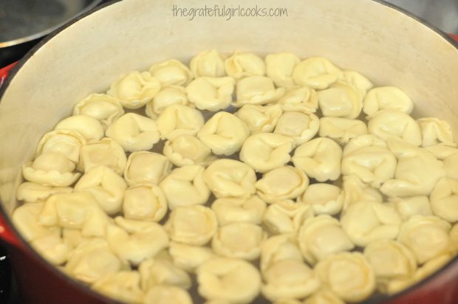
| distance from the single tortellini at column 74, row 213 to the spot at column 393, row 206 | 6.9 in |
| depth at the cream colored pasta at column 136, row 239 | 18.1 in |
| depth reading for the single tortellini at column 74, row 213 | 18.7 in |
